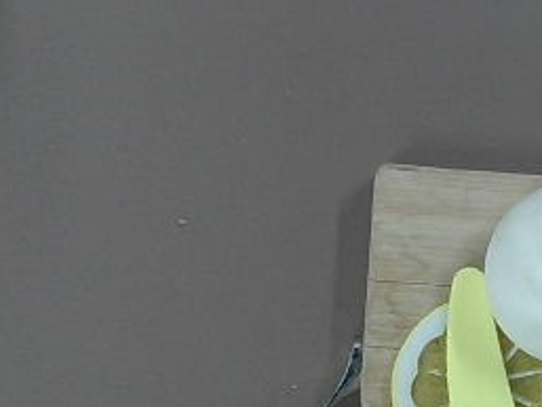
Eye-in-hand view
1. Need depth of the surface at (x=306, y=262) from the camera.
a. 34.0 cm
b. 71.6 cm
a
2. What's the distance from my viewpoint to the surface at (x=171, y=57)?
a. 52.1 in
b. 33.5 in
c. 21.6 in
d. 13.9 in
d
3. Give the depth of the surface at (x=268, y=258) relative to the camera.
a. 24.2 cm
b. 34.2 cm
b
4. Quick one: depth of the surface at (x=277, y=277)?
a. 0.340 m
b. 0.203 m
a
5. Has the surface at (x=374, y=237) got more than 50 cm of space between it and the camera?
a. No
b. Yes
a
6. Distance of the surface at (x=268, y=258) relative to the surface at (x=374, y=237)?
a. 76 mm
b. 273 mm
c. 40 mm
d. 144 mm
c
